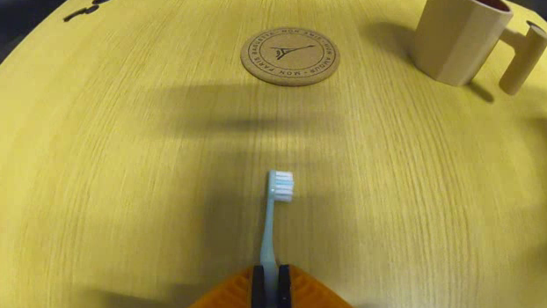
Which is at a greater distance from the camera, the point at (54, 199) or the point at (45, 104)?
the point at (45, 104)
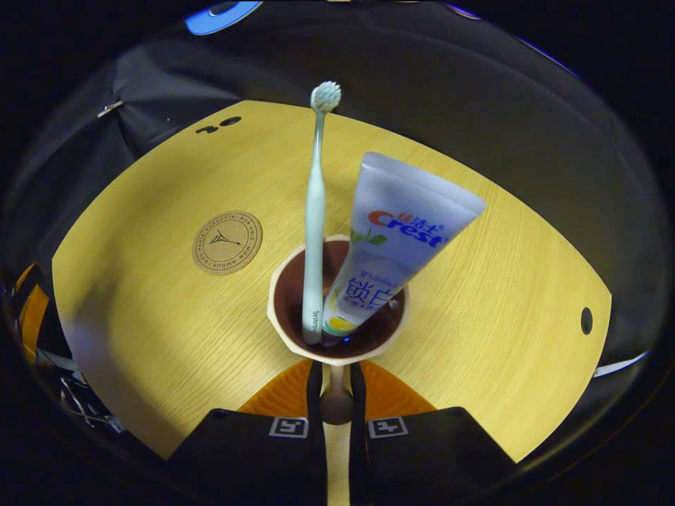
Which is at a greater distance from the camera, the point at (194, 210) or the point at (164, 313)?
the point at (194, 210)
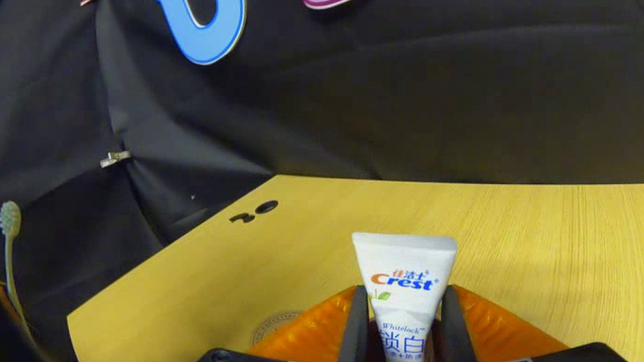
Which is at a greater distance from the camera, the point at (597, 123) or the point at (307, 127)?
the point at (307, 127)
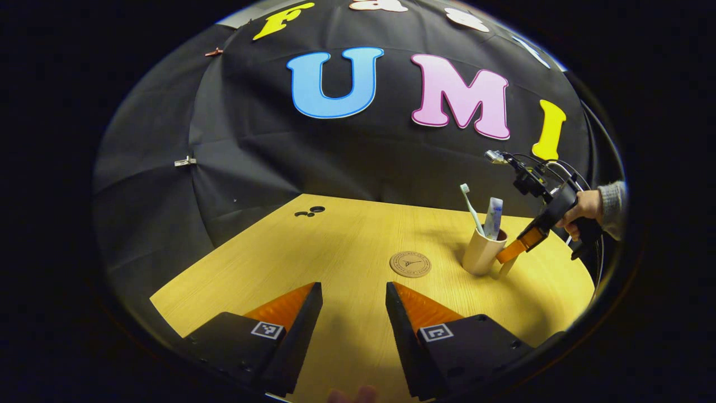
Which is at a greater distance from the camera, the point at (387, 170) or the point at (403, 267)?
the point at (387, 170)
